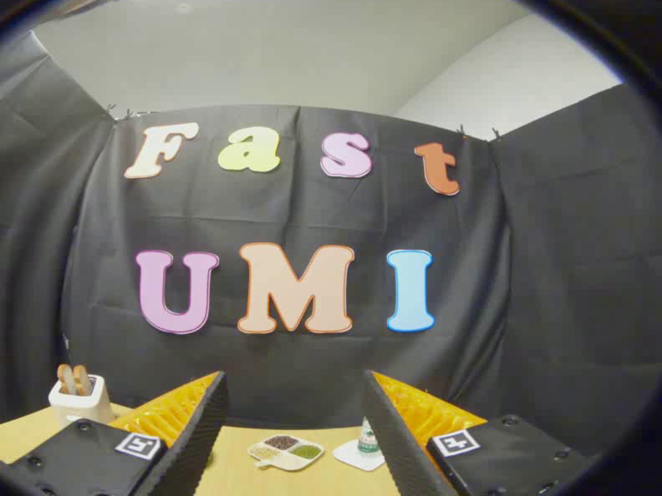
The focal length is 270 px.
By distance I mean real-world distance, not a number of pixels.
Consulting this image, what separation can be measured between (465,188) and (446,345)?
70.8 centimetres

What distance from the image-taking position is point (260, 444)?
505 mm

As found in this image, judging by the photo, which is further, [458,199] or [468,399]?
[458,199]

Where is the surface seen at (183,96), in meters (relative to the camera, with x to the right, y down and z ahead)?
(-1.160, -1.511, 1.708)

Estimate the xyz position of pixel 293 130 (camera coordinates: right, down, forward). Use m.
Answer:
(-0.137, -0.553, 1.018)

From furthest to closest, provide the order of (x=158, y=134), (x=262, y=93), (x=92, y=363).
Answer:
1. (x=262, y=93)
2. (x=158, y=134)
3. (x=92, y=363)

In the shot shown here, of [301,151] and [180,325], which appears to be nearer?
[180,325]

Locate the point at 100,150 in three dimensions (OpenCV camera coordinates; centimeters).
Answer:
(-100.4, -55.1, 83.0)

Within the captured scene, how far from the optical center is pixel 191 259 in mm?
802

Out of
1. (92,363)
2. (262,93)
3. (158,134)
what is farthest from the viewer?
(262,93)

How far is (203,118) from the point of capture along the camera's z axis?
0.987m

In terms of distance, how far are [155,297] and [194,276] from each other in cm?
16.3

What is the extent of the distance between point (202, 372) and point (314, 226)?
66.1 cm

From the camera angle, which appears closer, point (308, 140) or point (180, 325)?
point (180, 325)

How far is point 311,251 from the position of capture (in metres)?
0.882

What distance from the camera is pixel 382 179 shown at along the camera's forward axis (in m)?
1.006

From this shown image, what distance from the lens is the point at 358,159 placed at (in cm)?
102.2

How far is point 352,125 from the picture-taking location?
3.536ft

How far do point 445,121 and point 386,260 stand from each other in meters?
1.389

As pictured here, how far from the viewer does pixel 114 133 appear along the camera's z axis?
86.2 centimetres

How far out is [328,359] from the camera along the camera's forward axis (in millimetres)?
791

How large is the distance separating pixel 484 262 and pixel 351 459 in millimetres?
841

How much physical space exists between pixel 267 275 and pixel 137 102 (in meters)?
2.242
